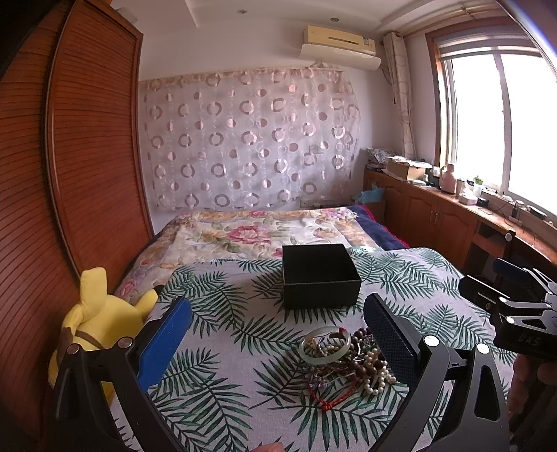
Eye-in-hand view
In this photo, of the point at (399, 257) and the circle-patterned curtain at (251, 139), the one closer to the camera is the point at (399, 257).
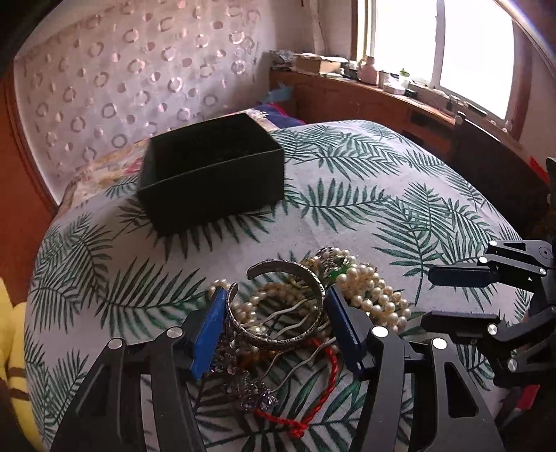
In this photo, of the open black box at (212, 177) and the silver cuff at (278, 313), the one closer to the camera is the silver cuff.
